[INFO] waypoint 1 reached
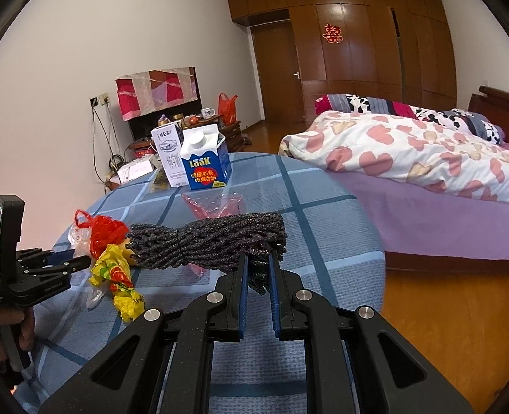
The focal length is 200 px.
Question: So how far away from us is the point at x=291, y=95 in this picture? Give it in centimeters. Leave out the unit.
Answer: 337.3

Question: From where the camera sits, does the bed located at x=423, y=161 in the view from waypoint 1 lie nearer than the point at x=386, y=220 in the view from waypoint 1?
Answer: yes

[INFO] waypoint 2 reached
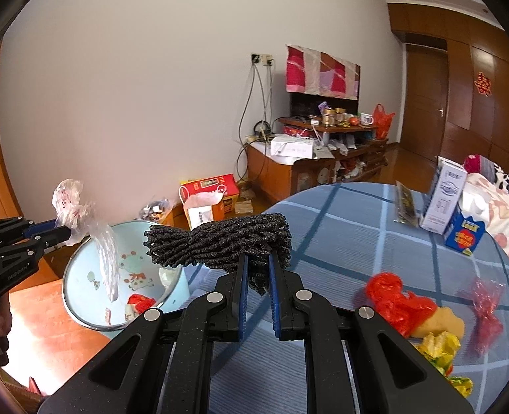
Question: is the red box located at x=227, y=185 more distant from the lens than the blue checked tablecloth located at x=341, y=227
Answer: yes

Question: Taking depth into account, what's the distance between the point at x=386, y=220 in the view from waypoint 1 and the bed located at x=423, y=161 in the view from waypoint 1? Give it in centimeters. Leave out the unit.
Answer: 25.3

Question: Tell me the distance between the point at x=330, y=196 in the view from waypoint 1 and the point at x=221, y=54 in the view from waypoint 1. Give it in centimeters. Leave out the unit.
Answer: 316.0

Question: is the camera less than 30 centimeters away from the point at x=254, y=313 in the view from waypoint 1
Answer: yes

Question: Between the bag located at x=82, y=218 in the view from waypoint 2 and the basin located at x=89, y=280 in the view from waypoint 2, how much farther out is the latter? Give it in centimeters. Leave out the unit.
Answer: 10.1

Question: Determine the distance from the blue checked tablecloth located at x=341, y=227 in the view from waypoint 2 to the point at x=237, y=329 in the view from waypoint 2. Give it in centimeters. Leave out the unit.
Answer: 27.0

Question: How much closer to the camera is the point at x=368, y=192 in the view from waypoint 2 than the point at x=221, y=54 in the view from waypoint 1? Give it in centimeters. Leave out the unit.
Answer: 202.6

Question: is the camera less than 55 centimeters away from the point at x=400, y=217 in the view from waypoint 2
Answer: yes

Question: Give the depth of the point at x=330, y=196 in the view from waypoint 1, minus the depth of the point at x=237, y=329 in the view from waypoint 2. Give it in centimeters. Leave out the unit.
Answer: 20.9

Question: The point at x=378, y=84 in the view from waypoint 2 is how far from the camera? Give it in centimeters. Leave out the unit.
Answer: 208.7

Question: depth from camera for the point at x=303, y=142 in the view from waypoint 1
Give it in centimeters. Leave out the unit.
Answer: 68.2

